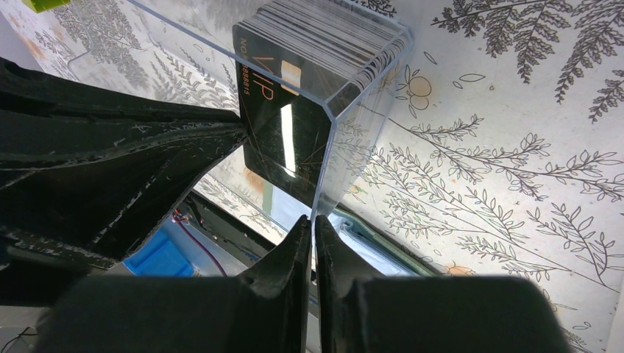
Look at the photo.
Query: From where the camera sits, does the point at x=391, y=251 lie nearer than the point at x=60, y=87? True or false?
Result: False.
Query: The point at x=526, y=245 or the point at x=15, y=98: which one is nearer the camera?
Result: The point at x=15, y=98.
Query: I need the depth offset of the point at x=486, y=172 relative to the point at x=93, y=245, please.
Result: 3 cm.
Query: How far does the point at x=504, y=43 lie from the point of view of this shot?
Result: 11 cm.
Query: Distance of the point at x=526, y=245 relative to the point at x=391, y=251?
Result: 9 cm.
